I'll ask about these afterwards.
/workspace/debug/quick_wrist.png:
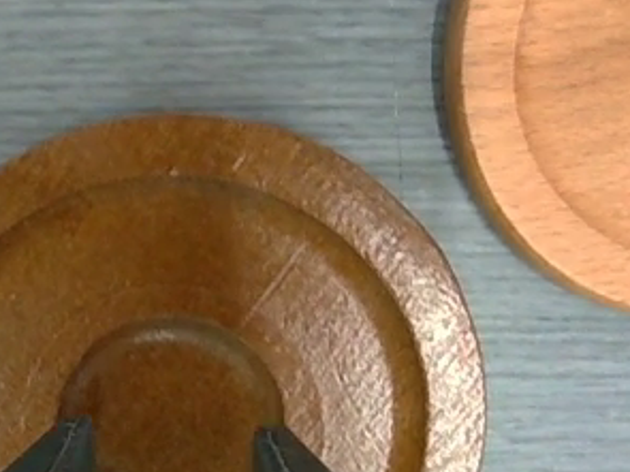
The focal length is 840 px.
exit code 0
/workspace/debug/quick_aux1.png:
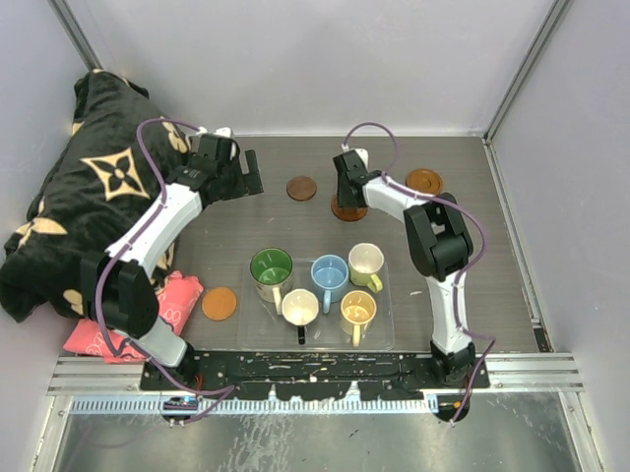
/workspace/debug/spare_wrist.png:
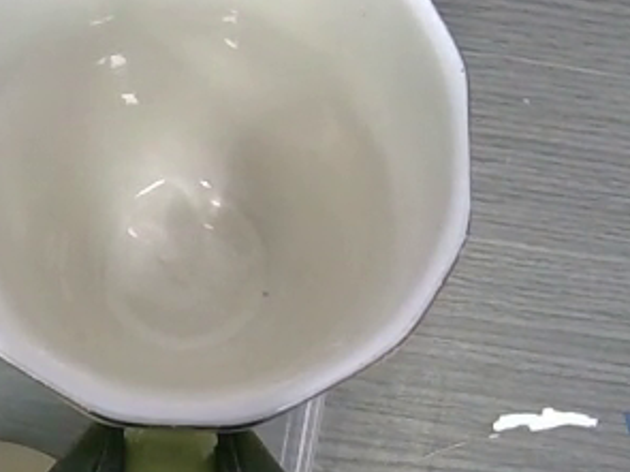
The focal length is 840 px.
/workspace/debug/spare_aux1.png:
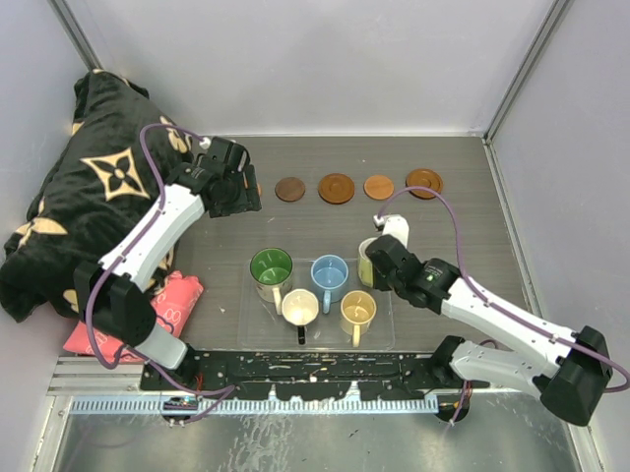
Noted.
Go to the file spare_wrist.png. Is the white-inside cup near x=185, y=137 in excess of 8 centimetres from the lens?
Yes.

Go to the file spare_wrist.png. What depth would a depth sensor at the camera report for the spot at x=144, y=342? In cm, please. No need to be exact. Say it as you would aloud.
Fifteen centimetres.

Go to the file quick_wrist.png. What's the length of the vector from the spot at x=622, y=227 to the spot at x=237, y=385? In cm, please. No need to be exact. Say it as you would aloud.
Seven centimetres.

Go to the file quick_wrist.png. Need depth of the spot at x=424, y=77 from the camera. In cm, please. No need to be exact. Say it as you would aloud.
Fifteen centimetres.

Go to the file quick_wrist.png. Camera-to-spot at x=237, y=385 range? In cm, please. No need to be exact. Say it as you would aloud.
Fourteen centimetres.

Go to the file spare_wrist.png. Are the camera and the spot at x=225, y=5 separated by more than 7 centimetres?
Yes.

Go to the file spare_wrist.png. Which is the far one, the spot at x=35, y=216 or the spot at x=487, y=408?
The spot at x=487, y=408.

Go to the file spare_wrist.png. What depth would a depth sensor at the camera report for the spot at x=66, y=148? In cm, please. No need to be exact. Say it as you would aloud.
Fifteen centimetres.

